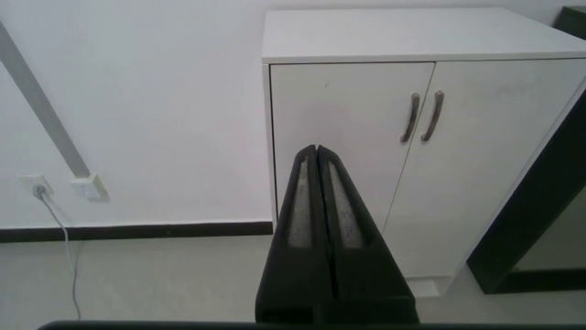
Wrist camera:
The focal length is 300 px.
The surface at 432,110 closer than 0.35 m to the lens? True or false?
false
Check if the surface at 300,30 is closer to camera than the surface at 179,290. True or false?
true
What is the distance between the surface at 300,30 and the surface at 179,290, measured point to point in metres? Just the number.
0.805
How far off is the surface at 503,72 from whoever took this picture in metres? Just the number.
0.419
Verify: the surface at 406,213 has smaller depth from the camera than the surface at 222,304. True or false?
true
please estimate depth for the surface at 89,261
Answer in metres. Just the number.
0.965
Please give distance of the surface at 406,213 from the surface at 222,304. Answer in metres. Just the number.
0.595
